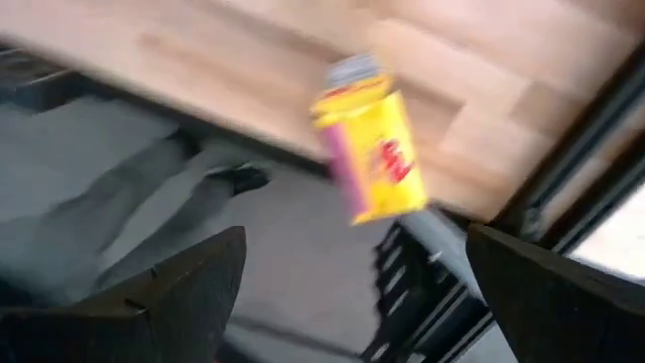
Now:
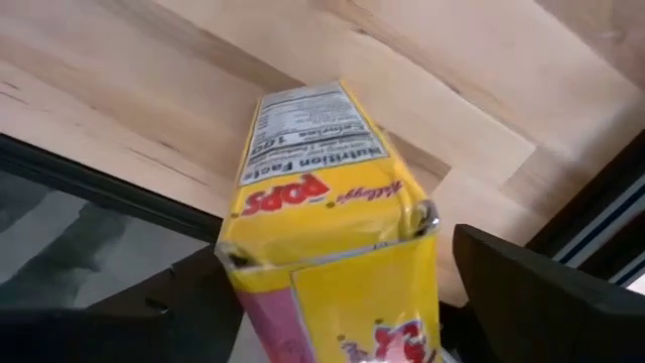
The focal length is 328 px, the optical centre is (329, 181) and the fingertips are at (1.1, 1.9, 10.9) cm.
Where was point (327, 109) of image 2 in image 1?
[360, 63]
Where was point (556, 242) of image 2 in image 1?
[556, 159]
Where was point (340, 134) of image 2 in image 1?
[364, 71]
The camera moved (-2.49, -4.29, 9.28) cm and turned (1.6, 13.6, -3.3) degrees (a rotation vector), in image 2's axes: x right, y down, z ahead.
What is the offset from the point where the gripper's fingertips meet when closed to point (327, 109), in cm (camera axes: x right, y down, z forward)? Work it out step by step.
Same point in image 1: (360, 63)
Lens distortion: small
Without the rotation = (360, 63) rotated by (-1.6, -13.6, 3.3) degrees = (288, 73)
Shift in x = 288 - 327 = -39 px
Pixels from centre = 288 - 329 = -41 px
Depth = (focal length * move right - pixels from centre * move ahead) / shift = (328 * (-2.49) - (-41) * 9.28) / (-39) = (-816.72 - (-380.48)) / (-39) = -436.24 / (-39) = 11.2 cm
Right of the camera = (x - centre x) * depth / focal length = (327 - 329) * 11.2 / 328 = -0.1 cm
Down from the camera = (y - centre y) * depth / focal length = (109 - 181) * 11.2 / 328 = -2.5 cm
Offset = (right, down, depth) - fingertips = (-0.1, -2.5, 11.2) - (1.1, 1.9, 10.9) = (-1.2, -4.4, 0.3) cm
If I closed now, would that point be between the fingertips? no
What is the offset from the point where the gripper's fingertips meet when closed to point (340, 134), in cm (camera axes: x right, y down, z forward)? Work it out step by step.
Same point in image 1: (364, 71)
Lens distortion: small
Without the rotation = (364, 71) rotated by (-1.6, -13.6, 3.3) degrees = (292, 81)
Shift in y = 81 - 134 = -53 px
Pixels from centre = 81 - 181 = -100 px
Depth = (focal length * move down - pixels from centre * move ahead) / shift = (328 * (-4.29) - (-100) * 9.28) / (-53) = (-1407.12 - (-928)) / (-53) = -479.12 / (-53) = 9.0 cm
Right of the camera = (x - centre x) * depth / focal length = (340 - 329) * 9.0 / 328 = 0.3 cm
Down from the camera = (y - centre y) * depth / focal length = (134 - 181) * 9.0 / 328 = -1.3 cm
Offset = (right, down, depth) - fingertips = (0.3, -1.3, 9.0) - (1.1, 1.9, 10.9) = (-0.8, -3.2, -1.9) cm
If I closed now, would that point be between the fingertips? no
